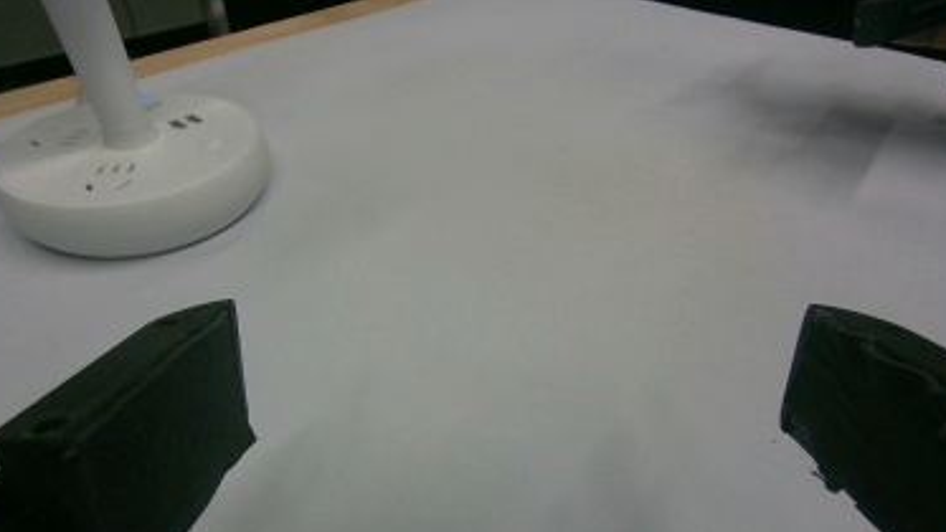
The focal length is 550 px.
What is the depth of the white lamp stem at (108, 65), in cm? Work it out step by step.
True size ≈ 2.0 cm
Opposite edges: (81, 77), (125, 58)
Size in pixels = √((125 − 81)² + (77 − 58)²) = 48 px
Distance from the camera = focal length × true size / size in pixels = 550 × 2.0 / 48 = 22.9 cm
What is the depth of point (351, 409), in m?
0.190
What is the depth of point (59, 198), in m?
0.225
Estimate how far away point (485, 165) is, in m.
0.315
